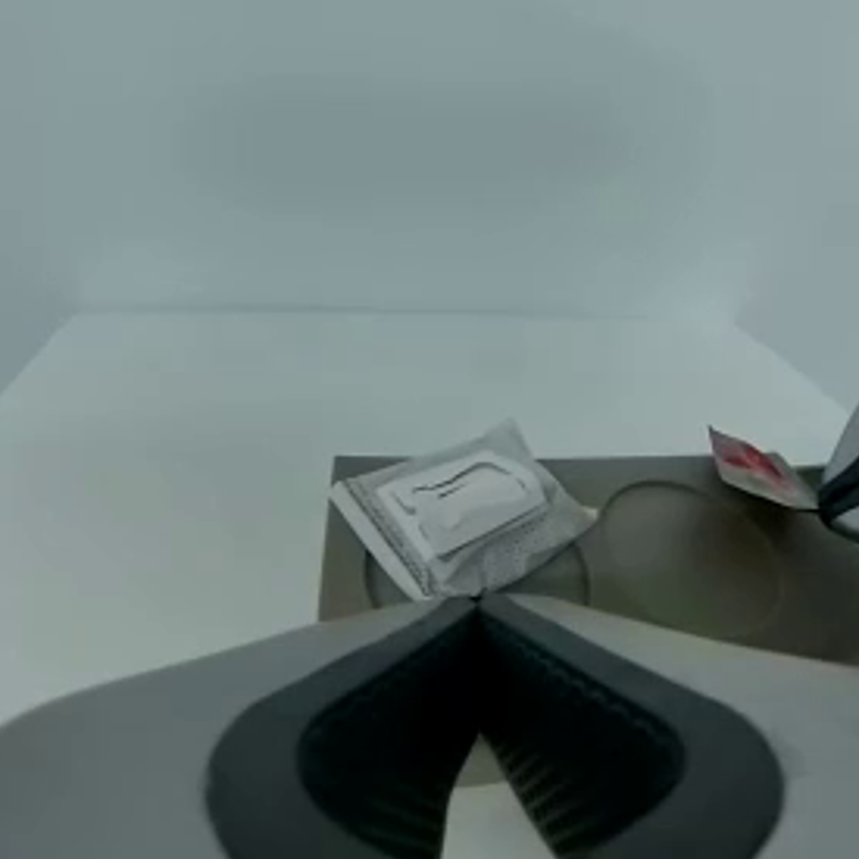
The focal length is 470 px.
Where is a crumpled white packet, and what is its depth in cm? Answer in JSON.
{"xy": [463, 513], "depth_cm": 15.8}
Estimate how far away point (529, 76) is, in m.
0.392
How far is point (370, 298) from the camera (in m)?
0.472
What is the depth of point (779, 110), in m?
0.459
